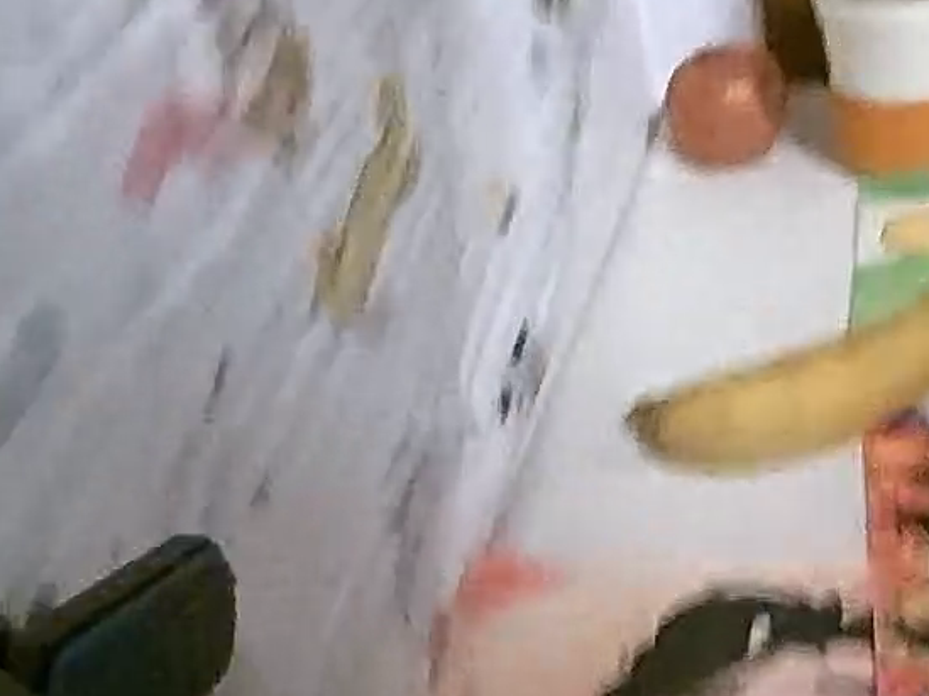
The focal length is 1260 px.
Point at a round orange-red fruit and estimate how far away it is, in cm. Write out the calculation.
Position in the image: (728, 105)
Endpoints: (661, 120), (786, 95)
Size in pixels = √((786 - 661)² + (120 - 95)²) = 127 px
Real size ≈ 6.7 cm
Distance from the camera = focal length · real size / size in pixels = 1260 · 6.7 / 127 = 66.5 cm
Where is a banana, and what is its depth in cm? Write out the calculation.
Position in the image: (809, 393)
Endpoints: (797, 349), (834, 451)
Size in pixels = √((834 - 797)² + (451 - 349)²) = 109 px
Real size ≈ 3.9 cm
Distance from the camera = focal length · real size / size in pixels = 1260 · 3.9 / 109 = 45.1 cm
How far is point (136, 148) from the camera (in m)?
0.205
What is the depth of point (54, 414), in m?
0.180
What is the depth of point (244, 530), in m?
0.230
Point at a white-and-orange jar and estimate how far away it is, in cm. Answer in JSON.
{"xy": [906, 71], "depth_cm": 59.2}
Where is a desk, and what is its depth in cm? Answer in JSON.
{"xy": [742, 258], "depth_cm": 58.2}
